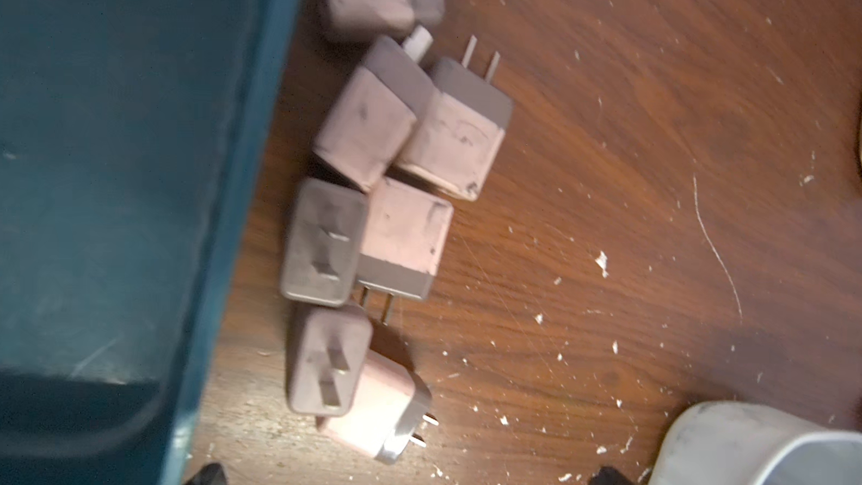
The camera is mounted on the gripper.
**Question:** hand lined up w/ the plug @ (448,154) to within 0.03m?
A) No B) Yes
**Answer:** A

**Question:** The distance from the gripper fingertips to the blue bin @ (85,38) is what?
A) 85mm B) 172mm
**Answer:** B

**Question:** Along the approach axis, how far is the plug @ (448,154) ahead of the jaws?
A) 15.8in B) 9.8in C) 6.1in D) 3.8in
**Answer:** D

